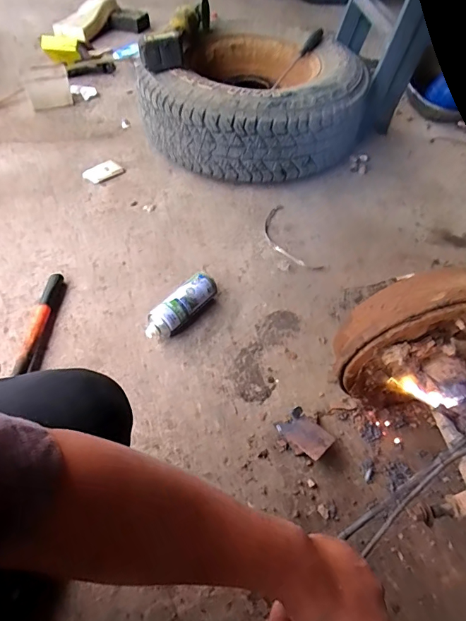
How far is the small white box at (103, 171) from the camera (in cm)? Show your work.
Opposite edges: (84, 179), (119, 164)
Real size ~ 11.6 cm
Size in the image = sqrt((119 - 84)**2 + (179 - 164)**2) = 38 px
Focal length ~ 400 px
Distance from the camera = focal length * real size / size in the image = 400 * 11.6 / 38 = 122.1 cm
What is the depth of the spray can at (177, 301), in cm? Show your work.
Opposite edges: (146, 336), (214, 279)
Real size ~ 19.2 cm
Size in the image = sqrt((214 - 146)**2 + (336 - 279)**2) = 89 px
Distance from the camera = focal length * real size / size in the image = 400 * 19.2 / 89 = 86.3 cm
